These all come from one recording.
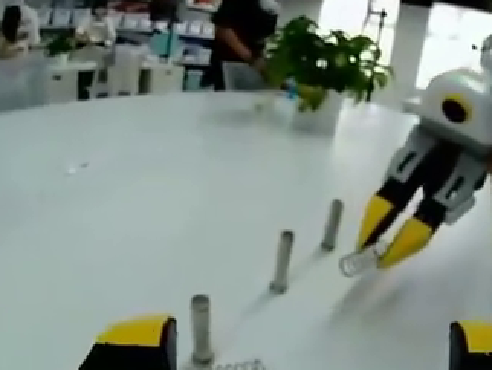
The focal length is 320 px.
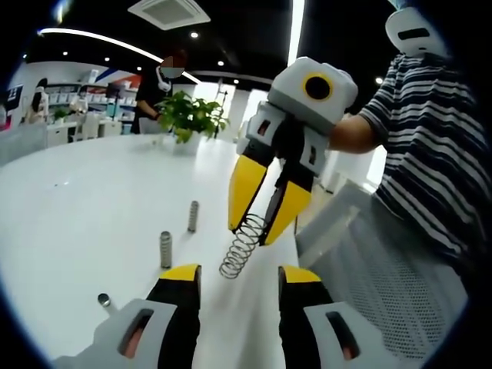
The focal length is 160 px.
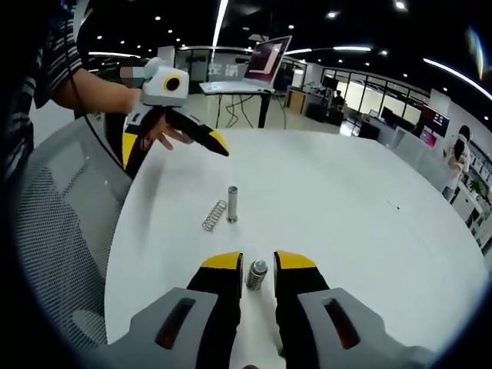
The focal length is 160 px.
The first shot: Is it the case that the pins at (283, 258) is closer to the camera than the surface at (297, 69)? yes
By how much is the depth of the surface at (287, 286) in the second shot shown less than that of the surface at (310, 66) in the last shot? 449.8 cm
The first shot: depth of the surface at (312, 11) 511.3 cm
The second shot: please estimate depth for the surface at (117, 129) 228.3 cm
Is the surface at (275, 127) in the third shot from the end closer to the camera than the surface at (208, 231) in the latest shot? no
